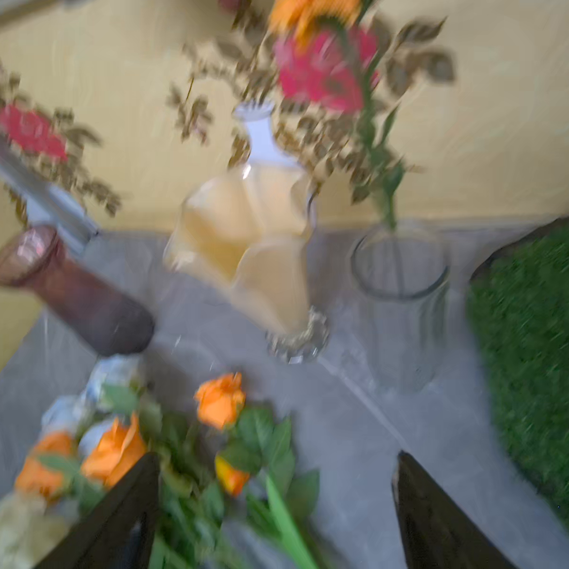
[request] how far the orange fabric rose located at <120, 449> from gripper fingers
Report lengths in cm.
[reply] 30.3
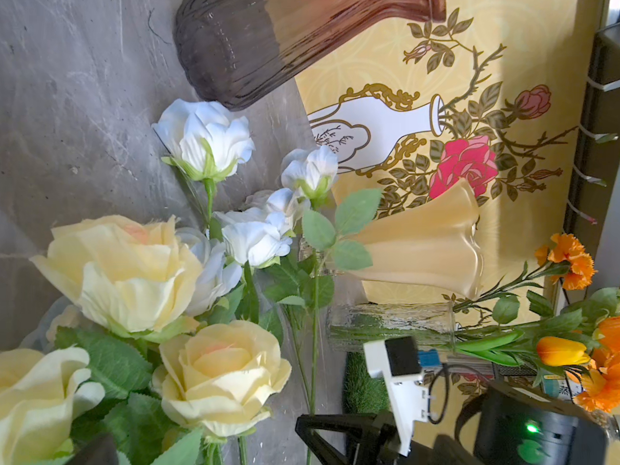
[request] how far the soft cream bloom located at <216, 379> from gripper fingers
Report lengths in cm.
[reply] 7.7
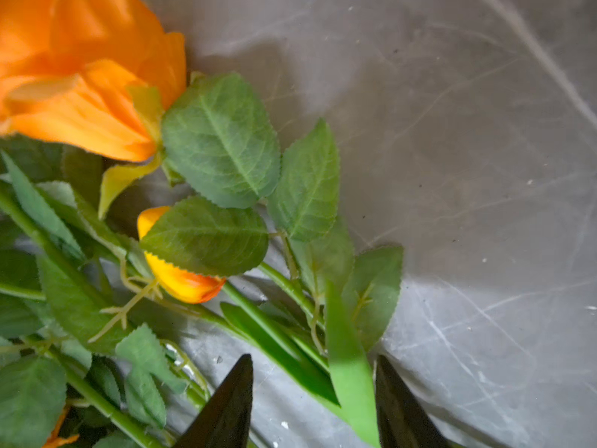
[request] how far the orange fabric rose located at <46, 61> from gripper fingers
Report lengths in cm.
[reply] 12.4
